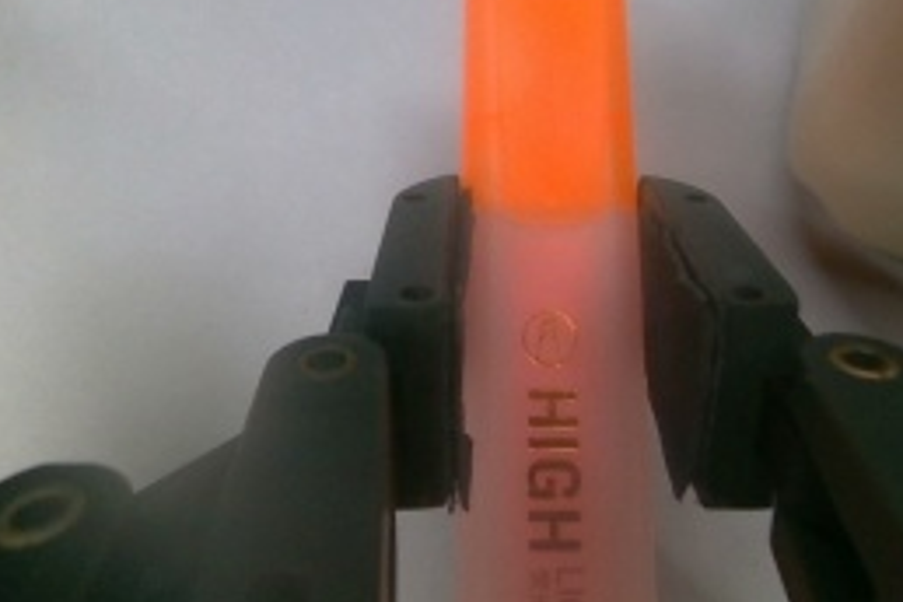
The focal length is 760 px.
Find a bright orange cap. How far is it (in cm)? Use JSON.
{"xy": [547, 106], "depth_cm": 8.5}
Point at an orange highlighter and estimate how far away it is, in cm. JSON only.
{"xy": [558, 505], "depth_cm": 7.4}
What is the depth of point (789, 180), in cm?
14.5
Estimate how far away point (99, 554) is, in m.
0.051
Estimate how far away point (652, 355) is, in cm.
8.2
